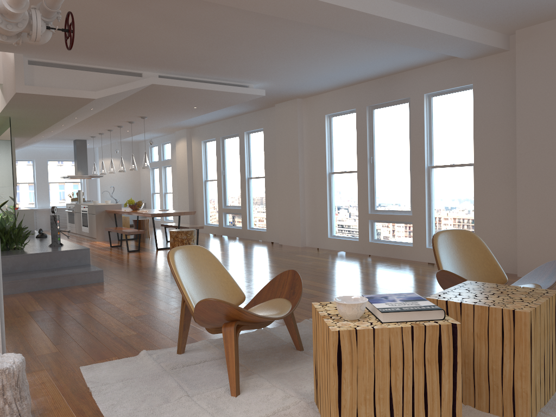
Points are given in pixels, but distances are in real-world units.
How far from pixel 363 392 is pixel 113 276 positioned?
5.02 metres

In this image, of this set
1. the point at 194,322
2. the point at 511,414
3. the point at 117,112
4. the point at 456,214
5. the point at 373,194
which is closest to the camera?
the point at 511,414

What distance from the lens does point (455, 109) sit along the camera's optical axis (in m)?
6.38

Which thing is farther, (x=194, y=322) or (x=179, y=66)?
(x=179, y=66)

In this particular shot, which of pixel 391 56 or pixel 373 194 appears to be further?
pixel 373 194

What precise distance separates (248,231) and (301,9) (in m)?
6.83

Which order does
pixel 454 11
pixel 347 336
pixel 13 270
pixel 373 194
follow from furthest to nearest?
pixel 373 194 > pixel 13 270 > pixel 454 11 > pixel 347 336

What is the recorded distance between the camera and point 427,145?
6.69 m

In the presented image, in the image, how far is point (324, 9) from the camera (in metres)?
4.15

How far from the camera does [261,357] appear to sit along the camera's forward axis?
3133 mm

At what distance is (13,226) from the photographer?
6.47 meters

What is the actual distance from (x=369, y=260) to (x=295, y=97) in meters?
3.32

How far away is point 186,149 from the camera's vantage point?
41.4 feet

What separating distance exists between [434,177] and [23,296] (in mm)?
5324

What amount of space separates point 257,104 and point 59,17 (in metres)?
5.85

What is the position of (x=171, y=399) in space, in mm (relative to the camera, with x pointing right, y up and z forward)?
(-560, -1007, 2540)

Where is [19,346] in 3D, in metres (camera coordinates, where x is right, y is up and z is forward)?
(-1.90, -1.01, 3.53)

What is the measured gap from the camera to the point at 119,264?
740cm

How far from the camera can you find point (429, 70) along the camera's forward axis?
257 inches

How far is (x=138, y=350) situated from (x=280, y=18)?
3204 millimetres

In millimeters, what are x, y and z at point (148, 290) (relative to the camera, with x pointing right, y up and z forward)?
(-1450, -915, 5390)

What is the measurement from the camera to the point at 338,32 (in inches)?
199

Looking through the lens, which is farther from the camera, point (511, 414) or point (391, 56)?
point (391, 56)
